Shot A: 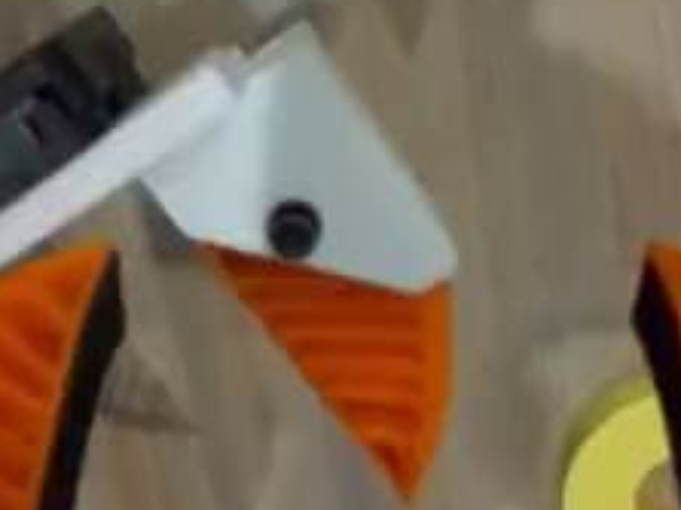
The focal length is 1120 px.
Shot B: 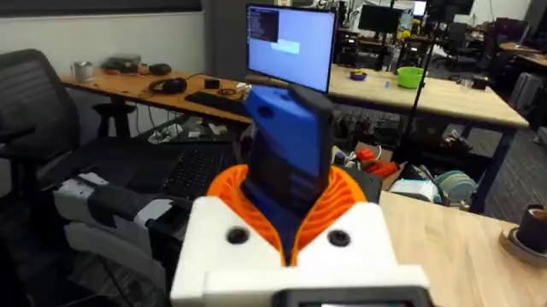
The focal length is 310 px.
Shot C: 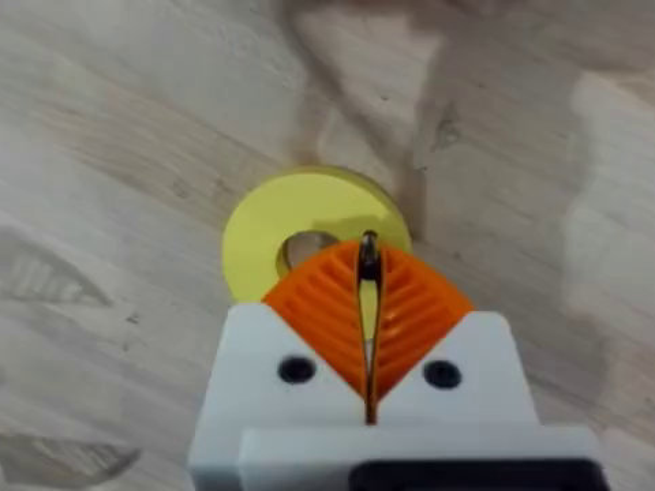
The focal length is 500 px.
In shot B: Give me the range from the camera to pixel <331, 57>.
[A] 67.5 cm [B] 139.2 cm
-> B
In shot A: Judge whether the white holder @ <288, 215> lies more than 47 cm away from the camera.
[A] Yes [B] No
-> B
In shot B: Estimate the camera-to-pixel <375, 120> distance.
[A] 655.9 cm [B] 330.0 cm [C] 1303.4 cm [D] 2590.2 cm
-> B
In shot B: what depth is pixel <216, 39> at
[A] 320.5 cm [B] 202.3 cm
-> A
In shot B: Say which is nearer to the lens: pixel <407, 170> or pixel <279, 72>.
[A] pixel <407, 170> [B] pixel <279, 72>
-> A
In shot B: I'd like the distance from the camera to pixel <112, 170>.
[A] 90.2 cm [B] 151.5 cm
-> B
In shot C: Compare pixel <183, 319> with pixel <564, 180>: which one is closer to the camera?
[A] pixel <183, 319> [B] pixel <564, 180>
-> B
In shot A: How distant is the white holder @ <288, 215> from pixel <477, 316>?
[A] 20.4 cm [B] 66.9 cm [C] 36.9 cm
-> A
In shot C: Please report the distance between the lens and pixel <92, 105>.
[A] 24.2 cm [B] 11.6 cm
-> A
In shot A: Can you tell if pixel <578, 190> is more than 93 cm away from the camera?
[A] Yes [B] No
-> B
